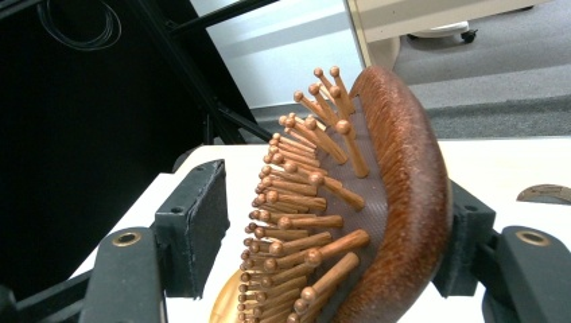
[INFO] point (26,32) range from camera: 40.5 inches
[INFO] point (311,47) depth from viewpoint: 52.9 inches
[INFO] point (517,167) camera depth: 11.3 inches
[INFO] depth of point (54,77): 43.2 inches
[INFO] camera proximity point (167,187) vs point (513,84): point (167,187)
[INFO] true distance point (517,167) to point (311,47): 46.7 inches
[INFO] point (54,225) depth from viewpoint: 44.3 inches
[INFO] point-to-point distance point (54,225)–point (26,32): 27.9 inches
